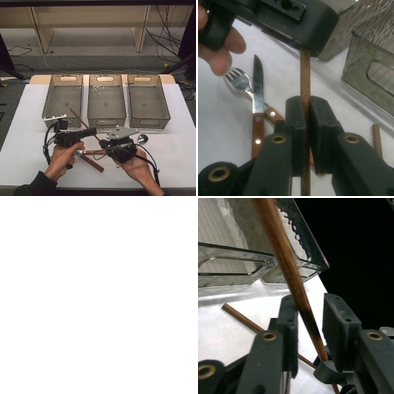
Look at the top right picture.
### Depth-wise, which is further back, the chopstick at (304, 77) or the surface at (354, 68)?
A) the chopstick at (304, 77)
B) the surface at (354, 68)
B

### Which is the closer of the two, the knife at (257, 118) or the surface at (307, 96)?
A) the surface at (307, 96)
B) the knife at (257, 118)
A

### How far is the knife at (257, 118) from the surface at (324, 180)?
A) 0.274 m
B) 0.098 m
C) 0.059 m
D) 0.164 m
B

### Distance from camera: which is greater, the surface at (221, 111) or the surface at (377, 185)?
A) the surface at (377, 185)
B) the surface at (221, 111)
B

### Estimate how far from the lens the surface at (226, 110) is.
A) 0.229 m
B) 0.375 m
A

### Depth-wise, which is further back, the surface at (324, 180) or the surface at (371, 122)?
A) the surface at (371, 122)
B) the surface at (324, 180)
A

